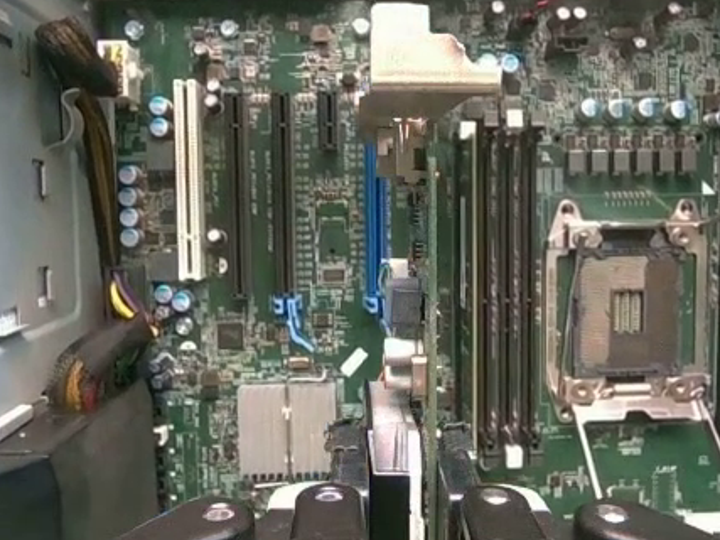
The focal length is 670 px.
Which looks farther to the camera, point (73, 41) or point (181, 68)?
point (181, 68)

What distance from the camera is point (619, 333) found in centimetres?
30.7

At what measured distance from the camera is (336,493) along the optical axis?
112 millimetres

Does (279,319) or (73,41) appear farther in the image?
(279,319)

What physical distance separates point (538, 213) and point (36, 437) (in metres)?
0.220

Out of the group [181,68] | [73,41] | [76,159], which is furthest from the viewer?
[181,68]

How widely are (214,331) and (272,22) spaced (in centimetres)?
14.0

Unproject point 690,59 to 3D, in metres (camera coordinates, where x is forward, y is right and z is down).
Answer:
(0.300, 0.151, -0.096)

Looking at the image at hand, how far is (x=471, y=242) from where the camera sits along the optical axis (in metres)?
0.296

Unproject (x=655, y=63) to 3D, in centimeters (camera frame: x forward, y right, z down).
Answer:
(29.9, 13.5, -9.4)

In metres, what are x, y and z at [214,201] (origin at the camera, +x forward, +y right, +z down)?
(0.296, -0.065, -0.031)

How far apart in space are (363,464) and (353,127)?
0.642ft

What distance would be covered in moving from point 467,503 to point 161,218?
0.223 meters

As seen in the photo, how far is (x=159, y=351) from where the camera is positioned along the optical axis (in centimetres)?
30.2

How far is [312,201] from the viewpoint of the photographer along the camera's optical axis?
0.298 m

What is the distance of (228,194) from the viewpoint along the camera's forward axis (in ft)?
0.965

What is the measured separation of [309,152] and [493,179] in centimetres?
8.4

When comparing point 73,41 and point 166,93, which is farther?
point 166,93

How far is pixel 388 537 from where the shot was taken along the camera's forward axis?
0.126 meters

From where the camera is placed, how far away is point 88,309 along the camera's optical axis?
0.280 meters

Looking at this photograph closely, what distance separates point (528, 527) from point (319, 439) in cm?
20.9

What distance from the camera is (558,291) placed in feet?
1.000

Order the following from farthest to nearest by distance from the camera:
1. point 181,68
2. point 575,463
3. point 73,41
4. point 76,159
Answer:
point 575,463 → point 181,68 → point 76,159 → point 73,41
